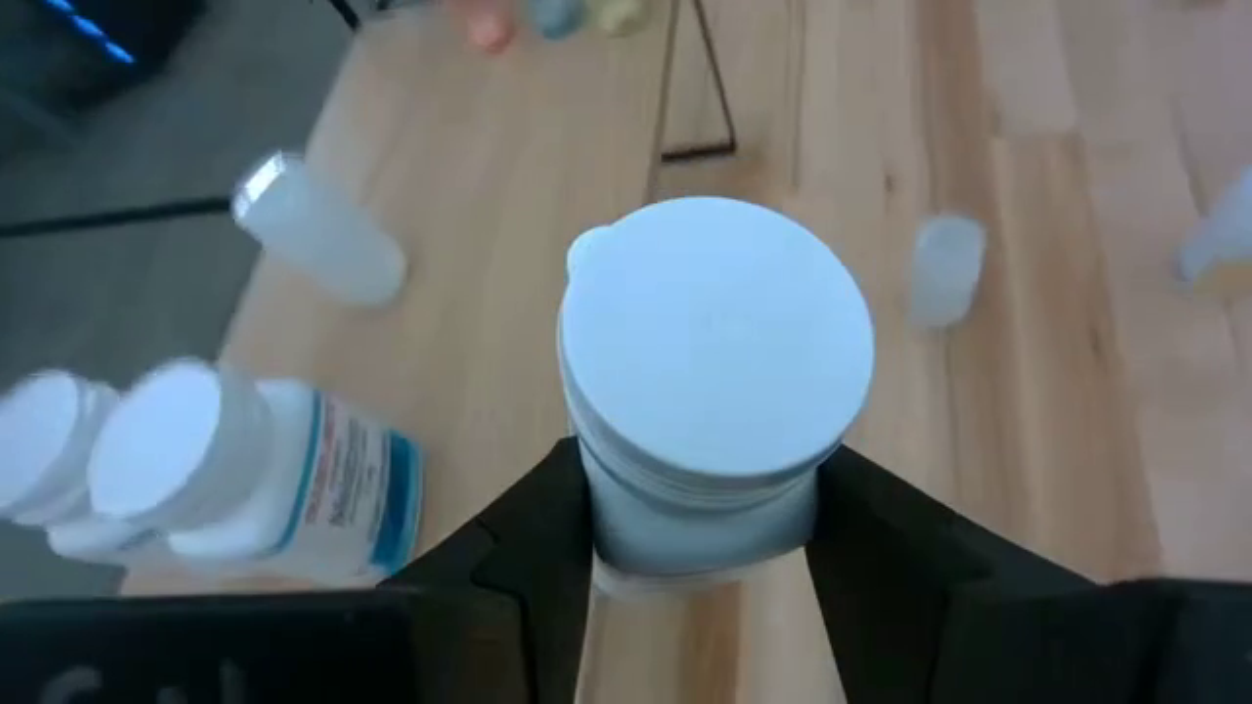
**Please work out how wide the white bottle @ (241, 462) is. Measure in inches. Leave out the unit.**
2.0

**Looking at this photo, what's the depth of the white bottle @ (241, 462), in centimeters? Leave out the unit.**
15.0

